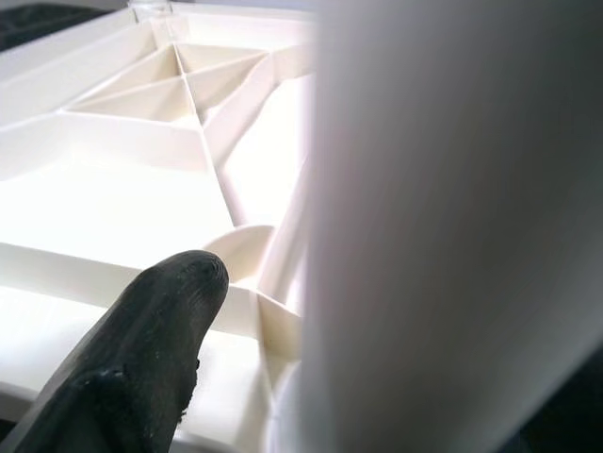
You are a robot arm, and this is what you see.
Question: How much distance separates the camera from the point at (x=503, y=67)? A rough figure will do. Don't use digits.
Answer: Seventy-one millimetres

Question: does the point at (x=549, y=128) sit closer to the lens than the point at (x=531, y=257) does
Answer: Yep

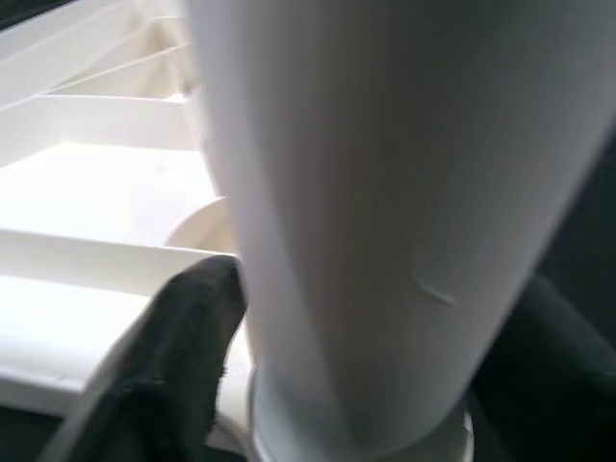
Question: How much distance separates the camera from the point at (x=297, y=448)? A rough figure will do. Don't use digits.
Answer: Seventy-one millimetres

